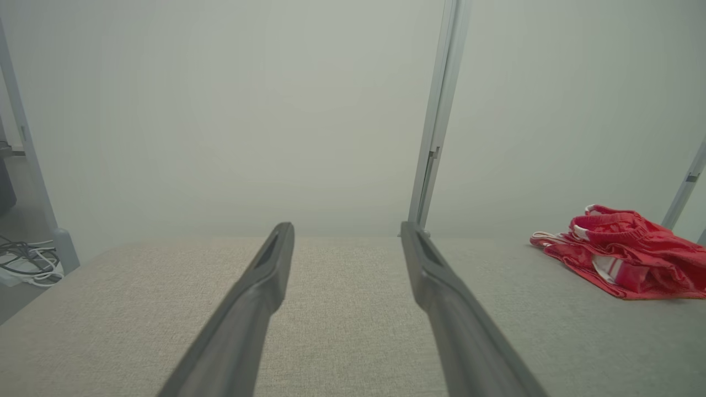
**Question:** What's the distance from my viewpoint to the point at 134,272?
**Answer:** approx. 14.2 inches

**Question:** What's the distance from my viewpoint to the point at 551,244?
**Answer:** approx. 19.5 inches

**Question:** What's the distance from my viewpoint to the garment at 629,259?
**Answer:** approx. 14.3 inches

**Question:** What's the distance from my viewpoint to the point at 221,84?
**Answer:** approx. 24.7 inches

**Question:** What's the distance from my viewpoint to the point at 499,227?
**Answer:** approx. 35.6 inches

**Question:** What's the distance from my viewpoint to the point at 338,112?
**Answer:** approx. 27.2 inches

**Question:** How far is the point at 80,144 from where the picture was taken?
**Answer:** approx. 24.5 inches

